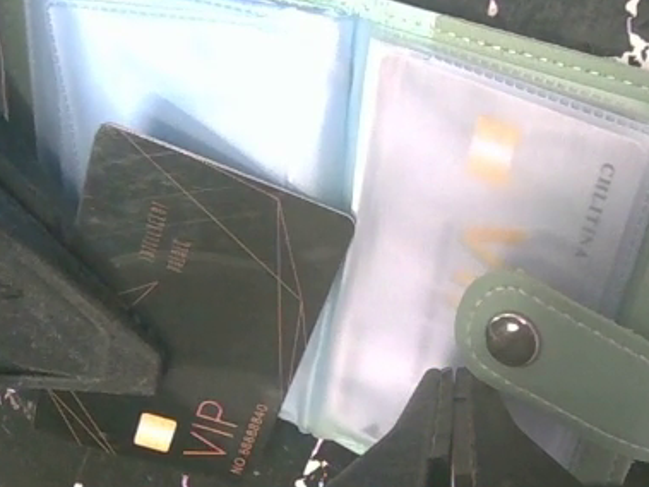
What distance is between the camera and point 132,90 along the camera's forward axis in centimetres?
16.5

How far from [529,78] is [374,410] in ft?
0.266

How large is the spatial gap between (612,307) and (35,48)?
13.2 centimetres

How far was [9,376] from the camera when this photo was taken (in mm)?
172

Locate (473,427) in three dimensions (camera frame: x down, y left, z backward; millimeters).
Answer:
(26, -21, -103)

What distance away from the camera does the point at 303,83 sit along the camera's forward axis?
0.494ft

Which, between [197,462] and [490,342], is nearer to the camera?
[490,342]

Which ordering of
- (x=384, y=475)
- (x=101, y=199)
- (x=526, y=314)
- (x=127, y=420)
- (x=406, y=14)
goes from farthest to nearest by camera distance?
(x=127, y=420) → (x=101, y=199) → (x=406, y=14) → (x=526, y=314) → (x=384, y=475)

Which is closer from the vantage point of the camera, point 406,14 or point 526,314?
point 526,314

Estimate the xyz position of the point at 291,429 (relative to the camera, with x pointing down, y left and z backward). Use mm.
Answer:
(48, 8, -195)

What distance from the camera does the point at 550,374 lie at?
0.117 m

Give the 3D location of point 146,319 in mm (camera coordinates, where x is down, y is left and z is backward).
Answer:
(17, 39, -176)

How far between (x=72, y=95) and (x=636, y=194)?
11.9 cm

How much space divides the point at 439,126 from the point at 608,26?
3.5cm

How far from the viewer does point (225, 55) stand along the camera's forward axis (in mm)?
156

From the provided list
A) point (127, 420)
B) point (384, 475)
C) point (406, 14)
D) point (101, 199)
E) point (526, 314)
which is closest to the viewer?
point (384, 475)

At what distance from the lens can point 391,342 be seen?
0.518ft

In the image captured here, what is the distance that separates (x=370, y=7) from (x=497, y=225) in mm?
48

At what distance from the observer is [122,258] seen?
0.558 feet

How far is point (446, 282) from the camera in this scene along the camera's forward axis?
5.74 inches

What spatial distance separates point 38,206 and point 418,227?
80 millimetres

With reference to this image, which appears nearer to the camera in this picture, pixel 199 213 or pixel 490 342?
pixel 490 342

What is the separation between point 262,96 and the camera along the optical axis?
0.155 m
